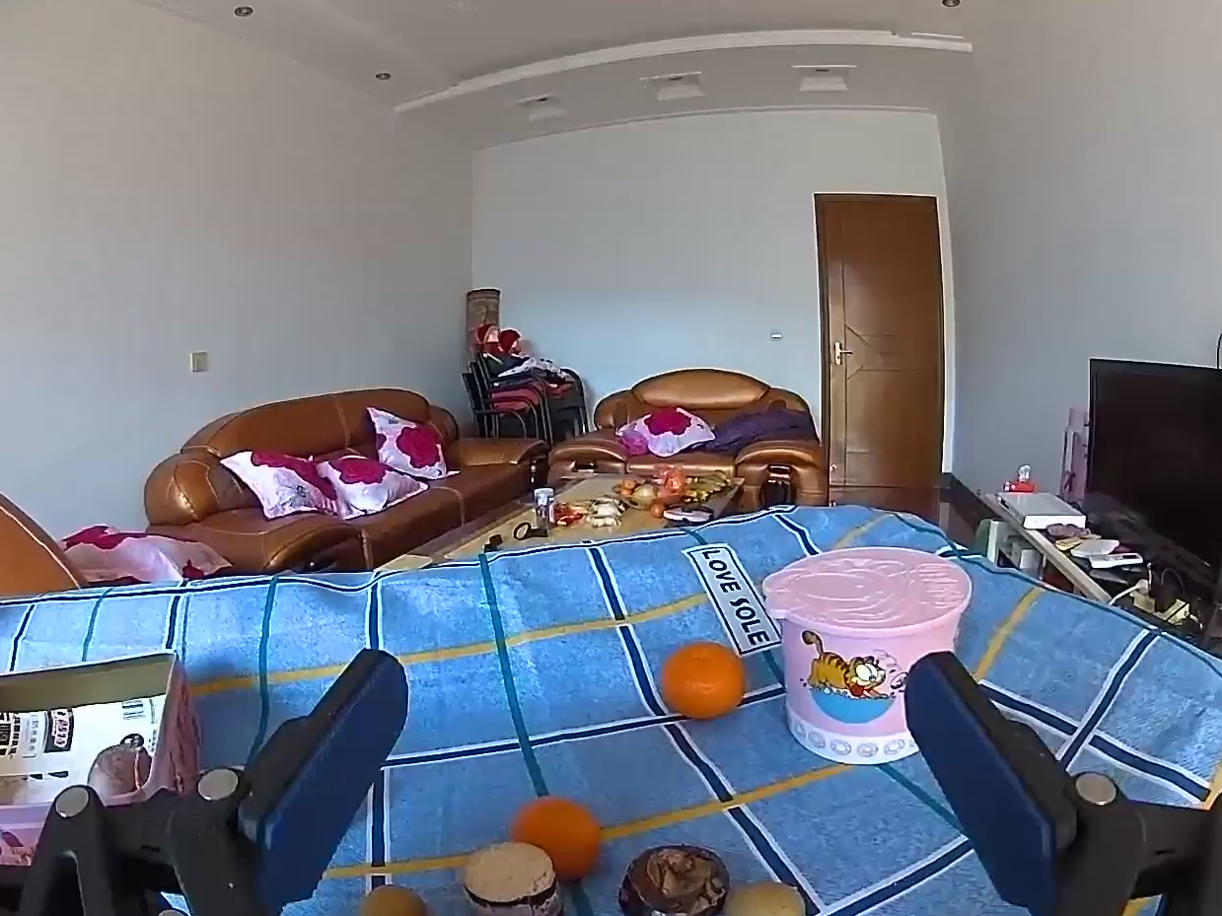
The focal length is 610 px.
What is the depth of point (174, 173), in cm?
180.7
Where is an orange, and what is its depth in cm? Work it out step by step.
Position in the image: (703, 674)
Endpoints: (661, 679), (743, 679)
Size in pixels = 743 - 661 = 82 px
Physical size: about 4.5 cm
Depth = focal length * physical size / size in pixels = 610 * 4.5 / 82 = 33.5 cm
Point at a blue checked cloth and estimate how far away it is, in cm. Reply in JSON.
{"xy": [534, 657], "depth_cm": 34.9}
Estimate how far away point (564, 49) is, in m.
2.932
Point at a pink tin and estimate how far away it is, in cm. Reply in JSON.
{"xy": [862, 612], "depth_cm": 25.5}
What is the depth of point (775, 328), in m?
4.020
